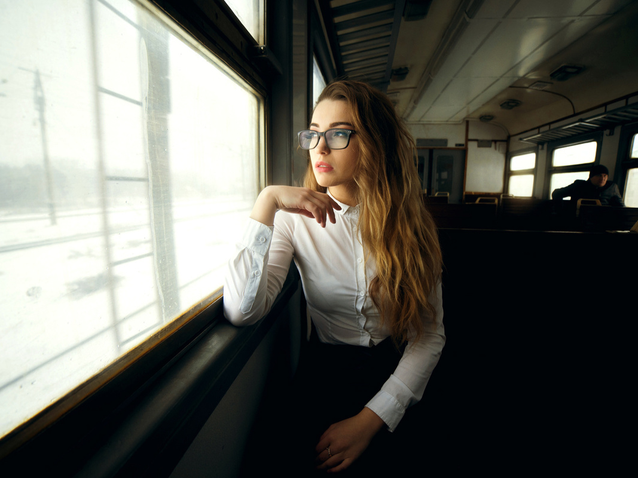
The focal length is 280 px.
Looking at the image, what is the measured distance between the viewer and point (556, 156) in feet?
20.9

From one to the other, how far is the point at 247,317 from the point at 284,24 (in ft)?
3.83

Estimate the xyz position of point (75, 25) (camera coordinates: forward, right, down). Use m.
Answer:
(0.40, -0.34, -0.30)

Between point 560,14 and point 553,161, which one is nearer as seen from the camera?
point 560,14

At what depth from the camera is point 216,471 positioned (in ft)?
2.16

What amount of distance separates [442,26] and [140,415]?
427 centimetres

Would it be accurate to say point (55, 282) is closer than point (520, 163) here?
Yes

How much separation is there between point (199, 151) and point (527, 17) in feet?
11.8

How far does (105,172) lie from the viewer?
1.46 feet

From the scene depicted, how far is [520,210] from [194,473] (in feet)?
13.9

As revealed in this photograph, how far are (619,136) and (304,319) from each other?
6233 millimetres

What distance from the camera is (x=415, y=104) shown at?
19.8 feet

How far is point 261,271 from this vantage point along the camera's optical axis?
2.30 ft

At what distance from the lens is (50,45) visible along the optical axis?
0.36 m

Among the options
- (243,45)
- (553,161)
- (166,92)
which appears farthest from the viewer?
(553,161)

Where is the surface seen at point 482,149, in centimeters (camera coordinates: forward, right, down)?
(804, 477, -260)

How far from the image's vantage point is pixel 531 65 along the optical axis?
3876 mm

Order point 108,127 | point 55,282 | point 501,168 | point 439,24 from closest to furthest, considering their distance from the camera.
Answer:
1. point 55,282
2. point 108,127
3. point 439,24
4. point 501,168

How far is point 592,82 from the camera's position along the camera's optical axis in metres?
4.37

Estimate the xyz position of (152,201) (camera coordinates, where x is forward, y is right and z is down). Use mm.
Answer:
(547, -319, -72)

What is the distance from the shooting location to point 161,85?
1.86 ft

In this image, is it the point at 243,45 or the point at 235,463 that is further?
the point at 243,45

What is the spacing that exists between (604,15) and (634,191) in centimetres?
320
